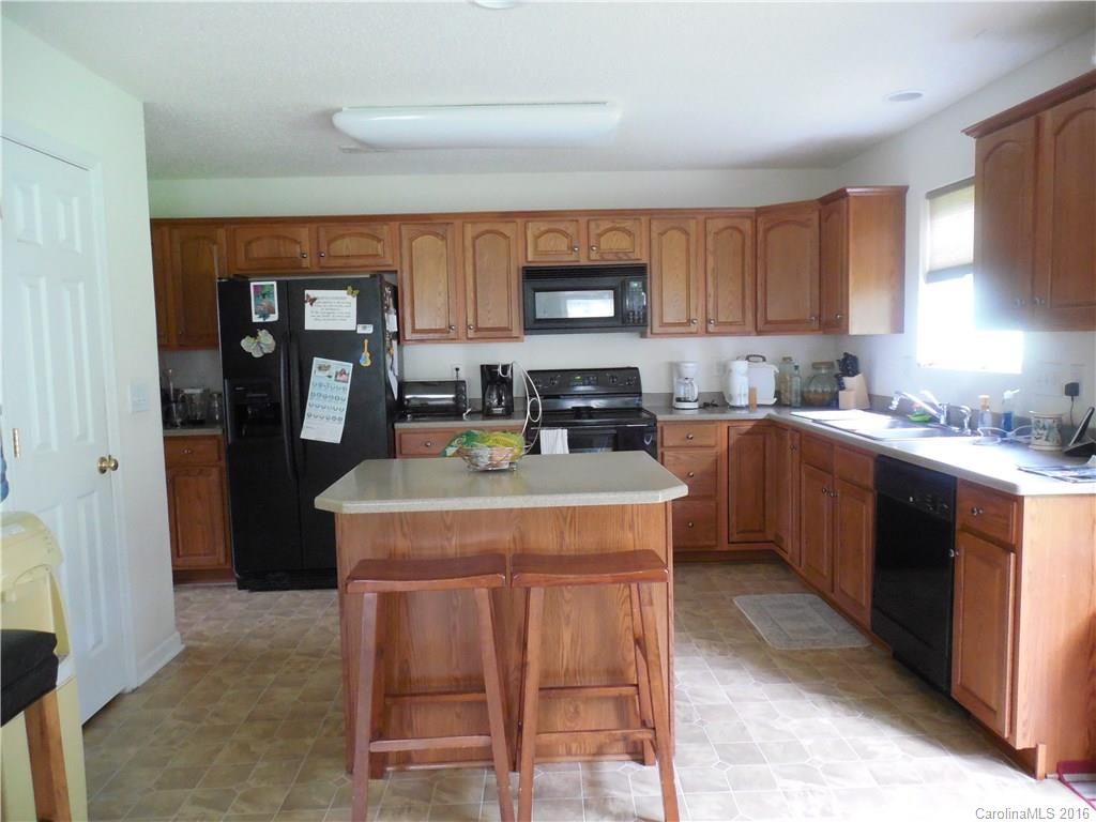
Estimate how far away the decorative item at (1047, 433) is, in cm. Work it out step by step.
Edges: (1046, 411), (1046, 450)
Physical size ≈ 15.0 cm
Size in the image = 450 − 411 = 39 px
Focal length ≈ 790 px
Distance = focal length × physical size / size in the image = 790 × 15.0 / 39 = 303.8 cm
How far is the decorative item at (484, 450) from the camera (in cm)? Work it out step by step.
Edges: (445, 449), (524, 452)
Physical size ≈ 29.2 cm
Size in the image = √((524 − 445)² + (452 − 449)²) = 79 px
Distance = focal length × physical size / size in the image = 790 × 29.2 / 79 = 292.0 cm
